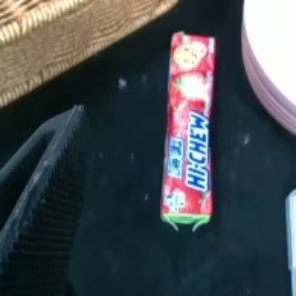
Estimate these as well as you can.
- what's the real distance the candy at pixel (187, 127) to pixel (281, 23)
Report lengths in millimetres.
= 88
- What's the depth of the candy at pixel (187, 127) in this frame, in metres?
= 0.304
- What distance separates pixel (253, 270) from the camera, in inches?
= 11.5
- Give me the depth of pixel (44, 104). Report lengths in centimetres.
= 32.2
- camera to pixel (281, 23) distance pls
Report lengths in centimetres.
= 29.7
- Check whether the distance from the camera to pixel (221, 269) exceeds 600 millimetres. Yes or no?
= No.
